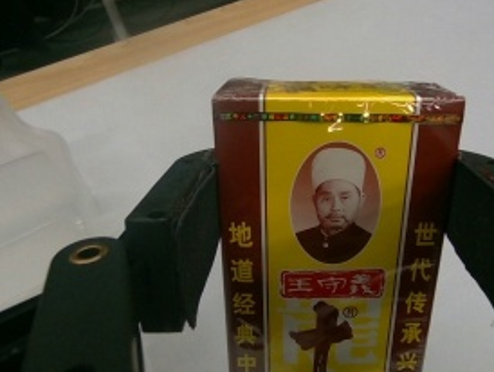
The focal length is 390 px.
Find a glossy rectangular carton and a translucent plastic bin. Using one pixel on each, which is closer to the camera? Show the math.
Glossy rectangular carton: pixel (336, 150), depth ≈ 8.9 cm
Translucent plastic bin: pixel (2, 195), depth ≈ 19.6 cm
Depths: 8.9 < 19.6
Answer: glossy rectangular carton
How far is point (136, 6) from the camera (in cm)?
166.4
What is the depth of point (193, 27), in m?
0.420
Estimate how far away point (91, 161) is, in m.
0.276
